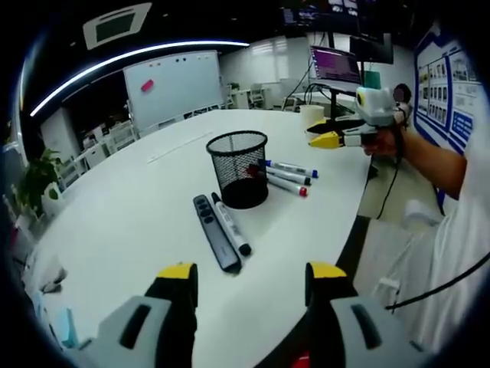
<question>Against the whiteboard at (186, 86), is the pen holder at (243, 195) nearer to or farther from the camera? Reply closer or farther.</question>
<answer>closer</answer>
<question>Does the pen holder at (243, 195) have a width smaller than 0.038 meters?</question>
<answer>no</answer>
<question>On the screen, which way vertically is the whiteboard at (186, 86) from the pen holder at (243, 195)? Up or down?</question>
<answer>up</answer>
